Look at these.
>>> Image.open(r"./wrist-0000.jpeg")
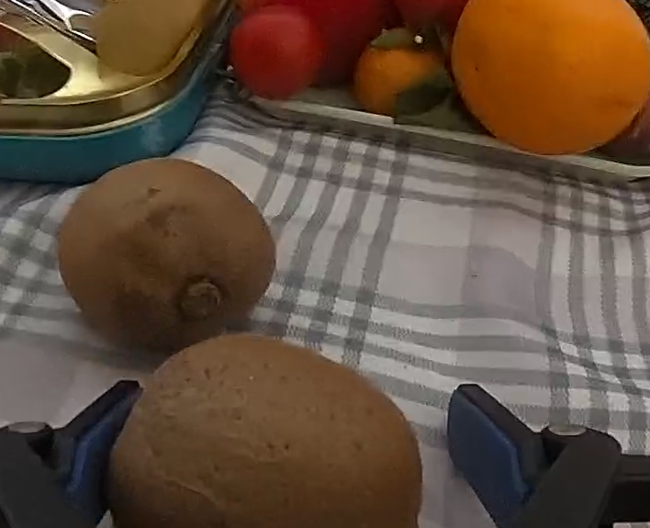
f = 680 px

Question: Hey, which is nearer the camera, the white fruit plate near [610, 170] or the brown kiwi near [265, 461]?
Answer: The nearer one is the brown kiwi.

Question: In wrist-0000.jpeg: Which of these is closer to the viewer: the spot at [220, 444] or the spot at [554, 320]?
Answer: the spot at [220, 444]

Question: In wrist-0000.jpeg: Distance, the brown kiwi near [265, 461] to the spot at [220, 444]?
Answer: About 0.3 inches, straight-line.

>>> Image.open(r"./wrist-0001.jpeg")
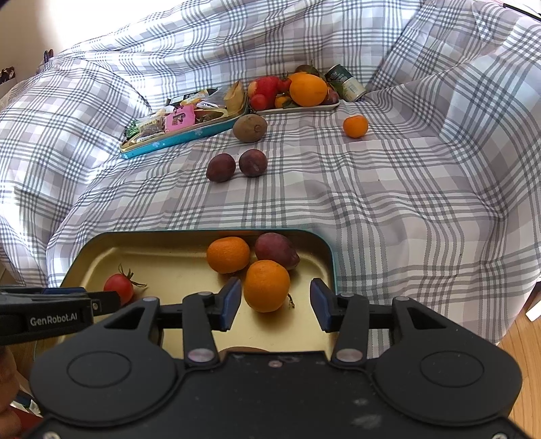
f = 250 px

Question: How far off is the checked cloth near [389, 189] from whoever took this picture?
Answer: 10.6 inches or so.

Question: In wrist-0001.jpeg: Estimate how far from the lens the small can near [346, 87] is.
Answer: The small can near [346, 87] sits about 19.5 inches away.

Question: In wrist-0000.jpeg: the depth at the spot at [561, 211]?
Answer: That's 9.1 inches.

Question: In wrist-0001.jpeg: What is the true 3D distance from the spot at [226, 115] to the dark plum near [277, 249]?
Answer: 13.0 inches

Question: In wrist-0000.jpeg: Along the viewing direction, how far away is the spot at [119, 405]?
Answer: Looks like 4.6 inches.

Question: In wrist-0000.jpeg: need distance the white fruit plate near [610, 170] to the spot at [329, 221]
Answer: Just about 4.2 inches.

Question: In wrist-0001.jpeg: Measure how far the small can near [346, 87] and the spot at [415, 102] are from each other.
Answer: It comes to 8.2 inches.

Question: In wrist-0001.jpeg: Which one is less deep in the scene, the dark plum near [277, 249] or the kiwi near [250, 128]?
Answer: Closer: the dark plum

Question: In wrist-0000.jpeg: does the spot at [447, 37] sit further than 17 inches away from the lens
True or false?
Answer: false

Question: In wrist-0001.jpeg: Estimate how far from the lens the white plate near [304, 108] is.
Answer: 18.1 inches or so.

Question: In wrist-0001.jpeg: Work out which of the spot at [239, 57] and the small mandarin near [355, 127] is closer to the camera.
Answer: The small mandarin near [355, 127].

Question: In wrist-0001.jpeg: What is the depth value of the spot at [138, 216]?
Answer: About 12.6 inches from the camera.

